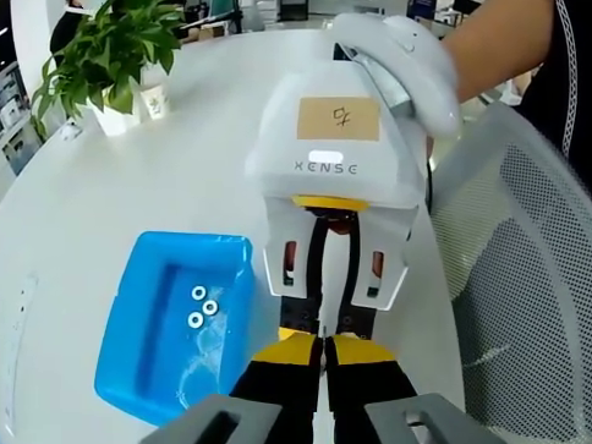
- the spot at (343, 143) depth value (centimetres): 7
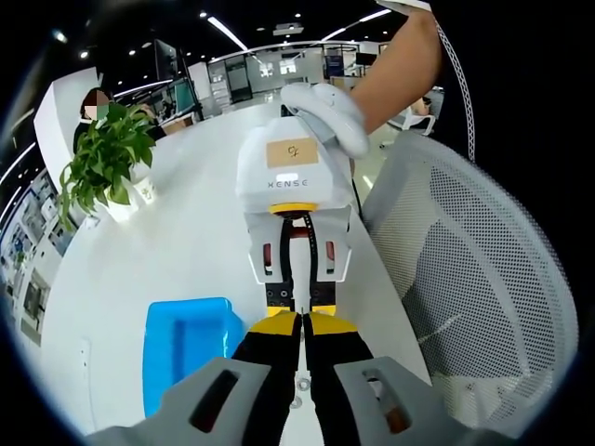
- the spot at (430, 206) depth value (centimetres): 22
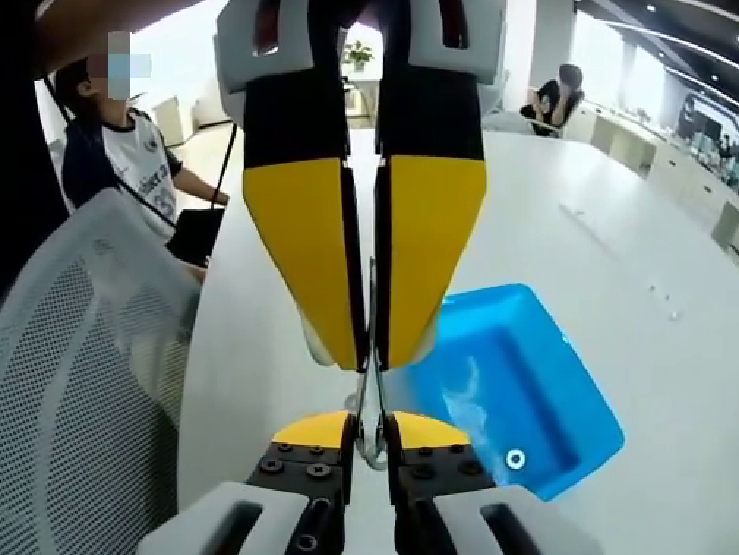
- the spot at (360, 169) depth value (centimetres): 55
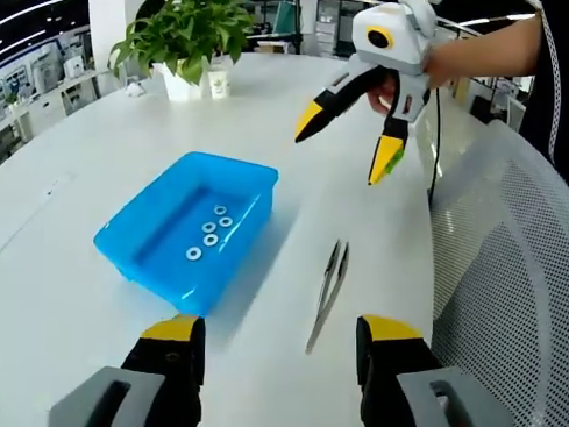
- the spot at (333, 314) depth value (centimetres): 20
